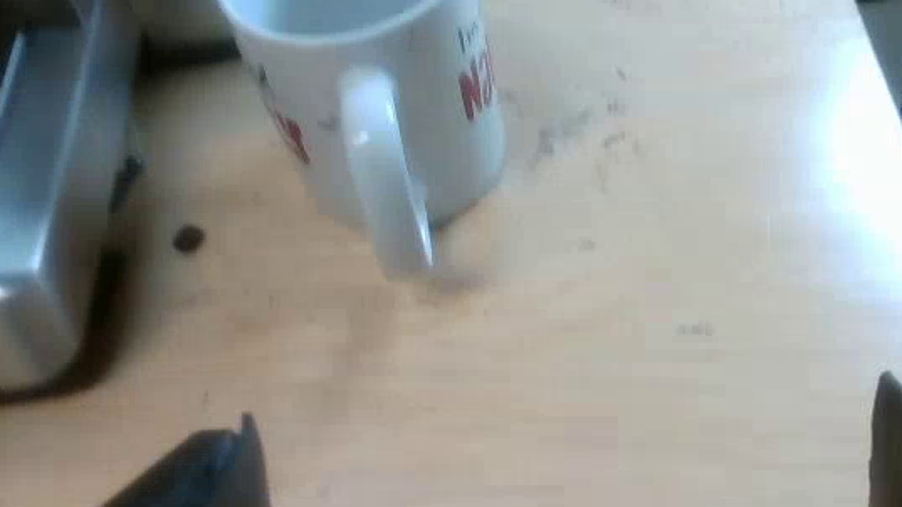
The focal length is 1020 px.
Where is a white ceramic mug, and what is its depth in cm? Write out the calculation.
Location: (363, 54)
Endpoints: (272, 122), (482, 27)
Size in the image = sqrt((482 - 272)^2 + (122 - 27)^2) = 230 px
Real size ≈ 7.6 cm
Depth = focal length * real size / size in the image = 1020 * 7.6 / 230 = 33.7 cm
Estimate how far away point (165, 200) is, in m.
0.401
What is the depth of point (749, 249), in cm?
35.9
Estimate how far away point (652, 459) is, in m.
0.315
